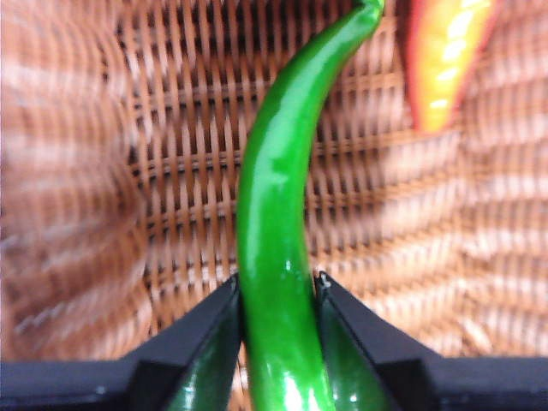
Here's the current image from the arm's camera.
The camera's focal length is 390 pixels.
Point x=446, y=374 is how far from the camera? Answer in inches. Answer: 2.1
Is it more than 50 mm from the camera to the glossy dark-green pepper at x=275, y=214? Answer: Yes.
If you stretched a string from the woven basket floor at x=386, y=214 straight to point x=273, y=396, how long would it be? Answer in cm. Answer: 9.9
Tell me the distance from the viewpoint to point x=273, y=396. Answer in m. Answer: 0.094
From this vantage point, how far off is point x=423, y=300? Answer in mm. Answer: 175
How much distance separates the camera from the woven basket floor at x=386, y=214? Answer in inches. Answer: 6.7
